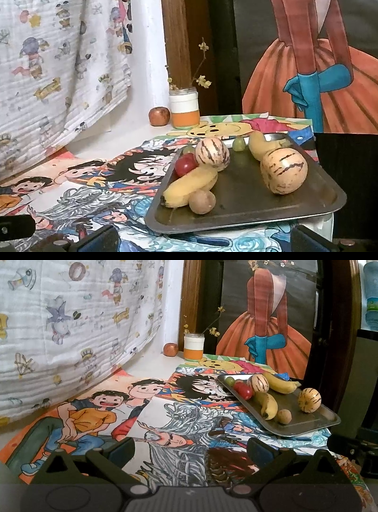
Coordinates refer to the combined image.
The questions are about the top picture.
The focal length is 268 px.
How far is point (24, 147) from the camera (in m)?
0.42
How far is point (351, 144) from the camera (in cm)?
87.8
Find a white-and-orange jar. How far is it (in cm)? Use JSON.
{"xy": [184, 110], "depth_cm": 71.5}
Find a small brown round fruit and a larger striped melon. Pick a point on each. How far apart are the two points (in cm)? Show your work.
Small brown round fruit: at (202, 201), depth: about 26.9 cm
Larger striped melon: at (284, 169), depth: about 26.7 cm
Difference across the image: about 9.0 cm
Depth difference = 26.9 - 26.7 = 0.2 cm
Total distance = sqrt(difference across the image^2 + depth difference^2) = sqrt(9.0^2 + 0.2^2) = 9.0 cm
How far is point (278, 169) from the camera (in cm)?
26.9
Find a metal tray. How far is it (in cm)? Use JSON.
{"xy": [326, 199], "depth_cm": 25.8}
